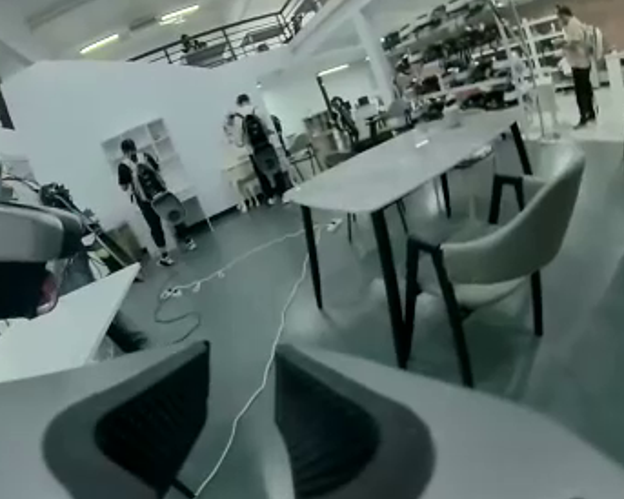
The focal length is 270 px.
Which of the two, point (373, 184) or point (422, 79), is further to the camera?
point (422, 79)

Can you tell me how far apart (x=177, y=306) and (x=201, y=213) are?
8.016ft

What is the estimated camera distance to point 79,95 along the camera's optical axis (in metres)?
2.940

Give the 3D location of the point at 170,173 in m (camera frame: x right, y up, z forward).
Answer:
(-2.337, 1.236, 4.023)

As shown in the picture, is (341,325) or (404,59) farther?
(404,59)

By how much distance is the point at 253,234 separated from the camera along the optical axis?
3.501 meters

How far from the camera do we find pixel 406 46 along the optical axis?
11.852 ft

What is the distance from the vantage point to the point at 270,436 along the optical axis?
1139 mm

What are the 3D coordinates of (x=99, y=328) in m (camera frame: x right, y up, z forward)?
(-0.622, -0.266, 0.668)

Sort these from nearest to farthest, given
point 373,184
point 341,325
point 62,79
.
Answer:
point 373,184
point 341,325
point 62,79

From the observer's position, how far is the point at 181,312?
226.7 centimetres

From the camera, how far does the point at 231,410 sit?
129.5cm

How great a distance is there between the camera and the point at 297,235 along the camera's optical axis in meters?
3.023

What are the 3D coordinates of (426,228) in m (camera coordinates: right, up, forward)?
(0.954, 0.156, 2.293)

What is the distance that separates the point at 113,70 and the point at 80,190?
2158 mm

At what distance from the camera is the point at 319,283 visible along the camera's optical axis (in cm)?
177.5

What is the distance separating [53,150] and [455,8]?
623.5cm

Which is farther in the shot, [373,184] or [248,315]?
[248,315]

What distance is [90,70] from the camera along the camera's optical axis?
9.622 feet

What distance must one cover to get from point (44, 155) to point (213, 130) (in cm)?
296.2

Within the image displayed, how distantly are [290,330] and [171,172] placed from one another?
11.911 feet

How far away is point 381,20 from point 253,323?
207.67 inches

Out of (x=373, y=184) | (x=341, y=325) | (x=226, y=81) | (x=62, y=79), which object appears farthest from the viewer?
(x=226, y=81)
